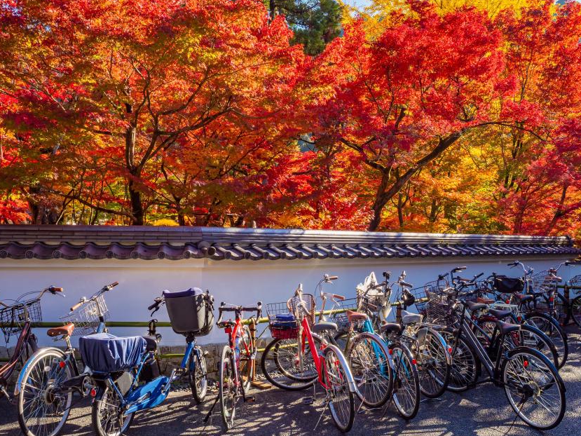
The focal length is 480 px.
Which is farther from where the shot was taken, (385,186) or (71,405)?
(385,186)

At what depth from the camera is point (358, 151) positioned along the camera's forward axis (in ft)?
44.2

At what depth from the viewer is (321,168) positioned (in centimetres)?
1240

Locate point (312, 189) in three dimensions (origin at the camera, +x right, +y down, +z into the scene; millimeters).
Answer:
(541, -710, 11926)

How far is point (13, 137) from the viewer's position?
10.5 meters

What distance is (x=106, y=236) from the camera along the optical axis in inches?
271

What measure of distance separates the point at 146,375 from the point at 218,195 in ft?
16.7

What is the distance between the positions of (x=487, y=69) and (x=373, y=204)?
207 inches

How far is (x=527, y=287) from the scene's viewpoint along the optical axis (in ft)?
34.7

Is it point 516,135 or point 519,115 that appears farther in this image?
point 516,135

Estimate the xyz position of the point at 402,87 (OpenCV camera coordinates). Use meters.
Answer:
(2.99, -3.47, 12.75)

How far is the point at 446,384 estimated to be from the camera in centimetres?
588

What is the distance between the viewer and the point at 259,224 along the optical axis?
11307 mm

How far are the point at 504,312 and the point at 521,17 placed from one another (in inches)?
552

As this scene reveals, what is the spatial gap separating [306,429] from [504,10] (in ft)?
56.7

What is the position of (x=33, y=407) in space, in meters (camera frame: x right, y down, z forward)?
(-2.57, 1.89, 4.75)

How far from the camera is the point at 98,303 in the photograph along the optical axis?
18.4ft

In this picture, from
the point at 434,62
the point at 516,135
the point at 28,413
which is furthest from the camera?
the point at 516,135

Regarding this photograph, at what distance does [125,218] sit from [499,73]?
12.6 metres

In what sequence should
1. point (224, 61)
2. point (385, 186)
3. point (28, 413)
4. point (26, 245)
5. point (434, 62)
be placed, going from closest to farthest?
point (28, 413) < point (26, 245) < point (224, 61) < point (434, 62) < point (385, 186)

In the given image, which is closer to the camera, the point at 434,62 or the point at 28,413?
the point at 28,413

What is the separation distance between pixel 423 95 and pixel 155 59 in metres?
7.74

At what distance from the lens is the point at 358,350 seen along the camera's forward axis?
18.7 ft
